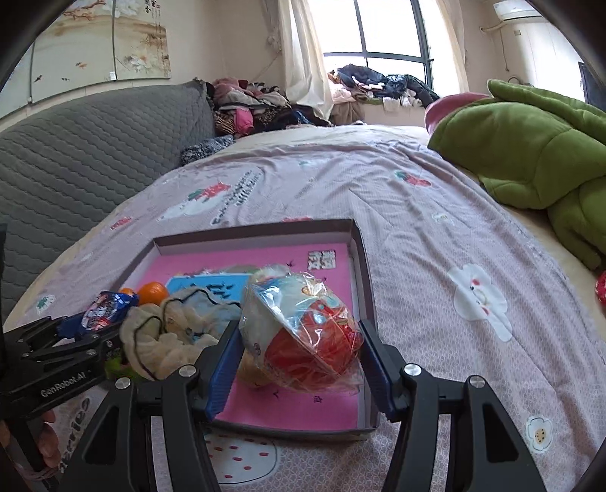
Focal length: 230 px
The point at (269, 281): less than 20 centimetres from camera?
Options: Yes | No
Yes
Guess how far the point at (297, 109) is from the lens.
Options: 269.3 centimetres | 114.3 centimetres | 74.4 centimetres | 175.4 centimetres
175.4 centimetres
From the camera, how far is the point at (323, 236)?
Options: 13.7 centimetres | 27.5 centimetres | 6.8 centimetres | 3.4 centimetres
27.5 centimetres
depth of the point at (203, 123)
Options: 240.5 centimetres | 127.3 centimetres
127.3 centimetres
